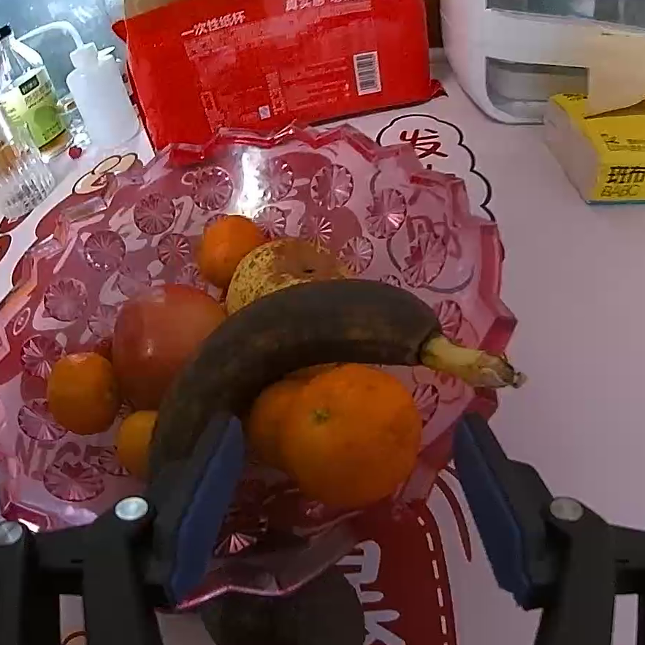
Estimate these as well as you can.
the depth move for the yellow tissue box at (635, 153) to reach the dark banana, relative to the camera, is closer
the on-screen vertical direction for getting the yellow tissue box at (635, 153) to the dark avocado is down
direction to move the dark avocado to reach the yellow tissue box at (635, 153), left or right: right
